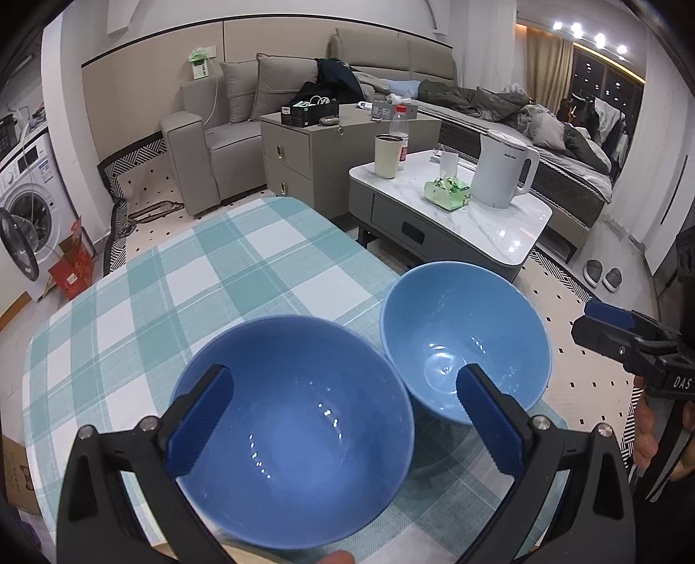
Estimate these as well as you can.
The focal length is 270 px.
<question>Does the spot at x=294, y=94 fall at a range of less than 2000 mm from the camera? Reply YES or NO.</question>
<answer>YES</answer>
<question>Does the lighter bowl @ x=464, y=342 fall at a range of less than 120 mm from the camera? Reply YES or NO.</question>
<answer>NO</answer>
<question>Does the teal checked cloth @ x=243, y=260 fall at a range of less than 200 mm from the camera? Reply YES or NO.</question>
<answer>NO</answer>
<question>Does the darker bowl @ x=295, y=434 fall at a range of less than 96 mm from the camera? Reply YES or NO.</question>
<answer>NO</answer>
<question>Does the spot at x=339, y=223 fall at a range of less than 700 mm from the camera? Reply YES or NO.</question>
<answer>NO</answer>
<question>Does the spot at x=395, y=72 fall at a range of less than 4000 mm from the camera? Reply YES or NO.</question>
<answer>YES</answer>
